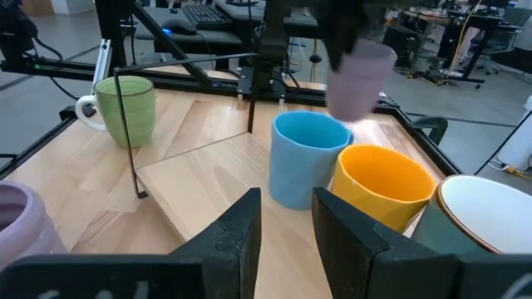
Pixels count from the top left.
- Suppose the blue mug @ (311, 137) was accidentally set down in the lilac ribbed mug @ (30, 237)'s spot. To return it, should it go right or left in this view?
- right
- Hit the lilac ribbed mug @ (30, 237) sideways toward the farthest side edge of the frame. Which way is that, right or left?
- right
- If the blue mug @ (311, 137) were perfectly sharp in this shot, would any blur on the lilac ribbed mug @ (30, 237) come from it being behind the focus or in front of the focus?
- in front of the focus
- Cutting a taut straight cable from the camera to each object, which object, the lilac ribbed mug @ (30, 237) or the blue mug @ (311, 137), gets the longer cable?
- the blue mug
